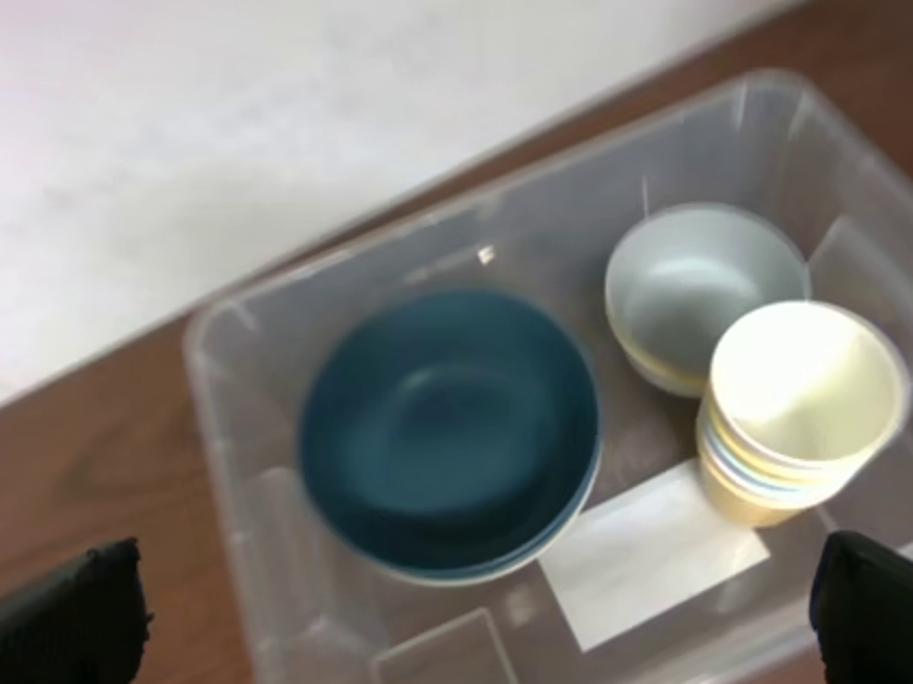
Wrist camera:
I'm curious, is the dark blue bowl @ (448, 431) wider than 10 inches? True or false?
false
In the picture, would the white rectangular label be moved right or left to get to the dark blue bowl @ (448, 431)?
left
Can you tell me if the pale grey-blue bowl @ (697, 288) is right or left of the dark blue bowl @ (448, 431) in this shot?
right
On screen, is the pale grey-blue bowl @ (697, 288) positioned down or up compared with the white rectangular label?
up
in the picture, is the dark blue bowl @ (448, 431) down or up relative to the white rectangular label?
up
